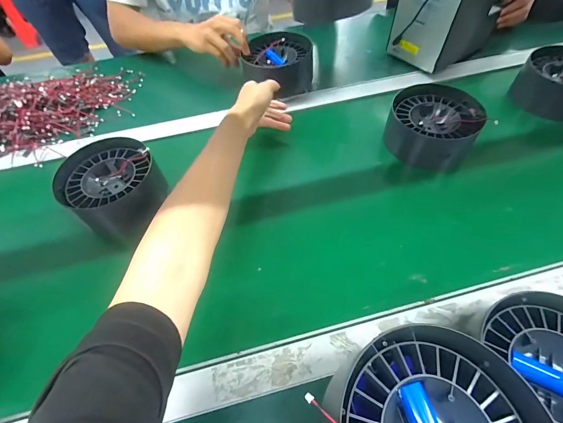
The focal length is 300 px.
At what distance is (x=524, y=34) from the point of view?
2.325 feet

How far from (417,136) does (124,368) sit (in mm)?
484

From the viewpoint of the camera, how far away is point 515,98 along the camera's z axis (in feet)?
1.918

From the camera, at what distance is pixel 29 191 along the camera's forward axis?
0.543 metres

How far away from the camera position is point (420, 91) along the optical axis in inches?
20.55

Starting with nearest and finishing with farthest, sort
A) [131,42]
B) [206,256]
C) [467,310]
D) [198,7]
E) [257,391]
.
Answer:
[206,256]
[257,391]
[467,310]
[131,42]
[198,7]

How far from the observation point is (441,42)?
560 mm

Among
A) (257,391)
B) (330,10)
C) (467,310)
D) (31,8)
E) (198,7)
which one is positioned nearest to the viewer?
(257,391)

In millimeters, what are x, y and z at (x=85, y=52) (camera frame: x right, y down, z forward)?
(-864, -699, 1316)

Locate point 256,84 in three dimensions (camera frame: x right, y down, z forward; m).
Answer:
(-0.040, -0.201, 0.472)

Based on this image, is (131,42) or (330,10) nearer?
(330,10)

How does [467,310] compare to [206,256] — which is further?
[467,310]

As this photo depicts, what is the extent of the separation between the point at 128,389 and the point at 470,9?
2.379 ft

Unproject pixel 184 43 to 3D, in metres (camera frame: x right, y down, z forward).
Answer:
(-0.200, -0.346, 0.616)

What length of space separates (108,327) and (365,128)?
62.8cm

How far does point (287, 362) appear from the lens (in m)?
0.330

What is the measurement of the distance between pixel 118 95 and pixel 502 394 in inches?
29.71

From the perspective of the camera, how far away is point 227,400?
31.2 cm

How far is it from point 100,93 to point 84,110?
5.6 centimetres

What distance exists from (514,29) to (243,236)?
0.825 meters

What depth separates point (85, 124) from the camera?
0.576 m

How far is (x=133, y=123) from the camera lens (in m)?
0.589

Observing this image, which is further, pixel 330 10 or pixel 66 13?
pixel 66 13
